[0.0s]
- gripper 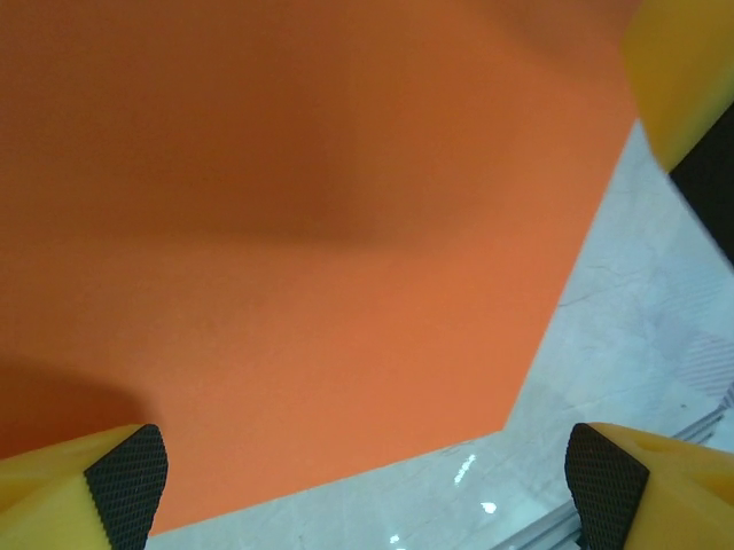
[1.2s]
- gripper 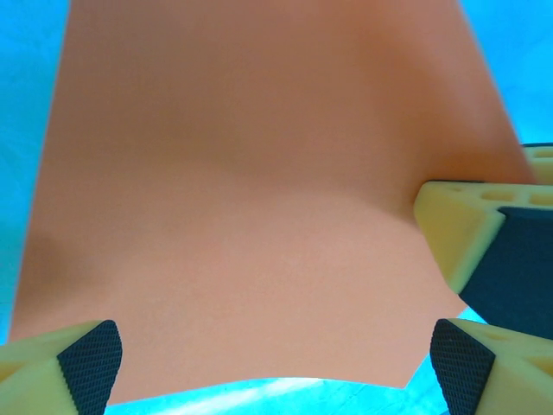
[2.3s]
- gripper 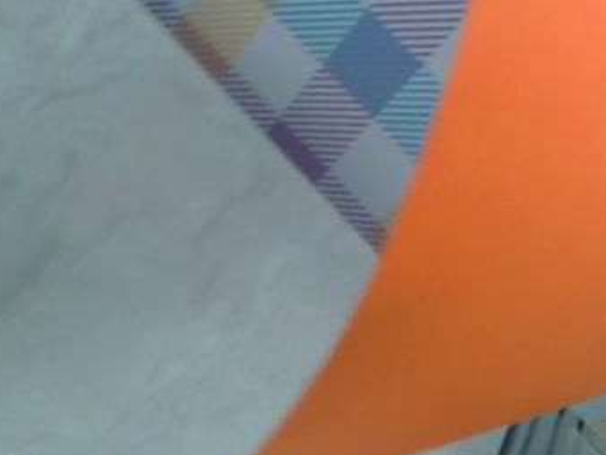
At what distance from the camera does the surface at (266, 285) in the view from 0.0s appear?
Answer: approx. 10 cm
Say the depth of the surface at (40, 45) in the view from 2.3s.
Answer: approx. 66 cm
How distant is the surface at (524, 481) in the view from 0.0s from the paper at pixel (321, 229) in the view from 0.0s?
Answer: approx. 22 cm
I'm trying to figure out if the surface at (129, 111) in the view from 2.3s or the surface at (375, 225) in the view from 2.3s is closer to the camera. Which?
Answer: the surface at (129, 111) in the view from 2.3s
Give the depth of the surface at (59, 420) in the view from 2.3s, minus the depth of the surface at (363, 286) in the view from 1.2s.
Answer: 28 cm
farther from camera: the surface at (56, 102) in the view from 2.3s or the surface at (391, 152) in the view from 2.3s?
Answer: the surface at (391, 152) in the view from 2.3s
